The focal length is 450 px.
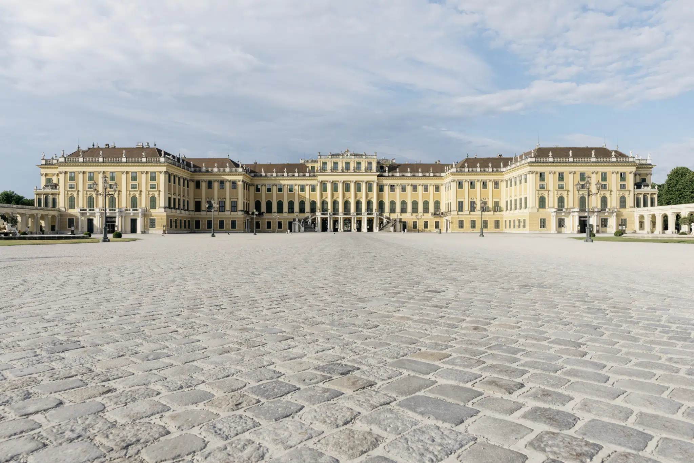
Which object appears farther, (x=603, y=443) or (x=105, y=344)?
(x=105, y=344)

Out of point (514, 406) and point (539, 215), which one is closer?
point (514, 406)

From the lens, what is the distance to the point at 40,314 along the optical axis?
229 inches

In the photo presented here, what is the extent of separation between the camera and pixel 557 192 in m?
67.6

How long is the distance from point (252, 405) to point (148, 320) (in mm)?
3141

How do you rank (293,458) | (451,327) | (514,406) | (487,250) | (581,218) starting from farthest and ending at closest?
(581,218), (487,250), (451,327), (514,406), (293,458)

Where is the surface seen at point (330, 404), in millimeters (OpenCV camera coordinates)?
(-105, 1108, 2895)

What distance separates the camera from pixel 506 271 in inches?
457

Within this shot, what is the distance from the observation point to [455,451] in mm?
2312

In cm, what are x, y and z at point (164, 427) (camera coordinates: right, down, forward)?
(-103, 111, 256)

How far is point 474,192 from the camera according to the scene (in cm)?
7938

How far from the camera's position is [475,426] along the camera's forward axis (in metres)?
2.58

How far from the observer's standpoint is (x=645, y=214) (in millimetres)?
66562

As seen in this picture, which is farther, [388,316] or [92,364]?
[388,316]

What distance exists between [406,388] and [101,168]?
2974 inches

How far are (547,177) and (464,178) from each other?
48.7ft

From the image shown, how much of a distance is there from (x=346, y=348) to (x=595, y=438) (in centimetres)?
223

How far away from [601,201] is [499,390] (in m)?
75.4

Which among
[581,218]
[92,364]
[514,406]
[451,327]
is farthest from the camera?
[581,218]

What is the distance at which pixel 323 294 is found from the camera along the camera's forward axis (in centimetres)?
760

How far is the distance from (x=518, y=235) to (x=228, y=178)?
48.8m

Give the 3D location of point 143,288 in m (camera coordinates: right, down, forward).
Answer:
(-3.72, 1.05, 8.24)

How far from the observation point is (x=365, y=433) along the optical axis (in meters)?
2.50
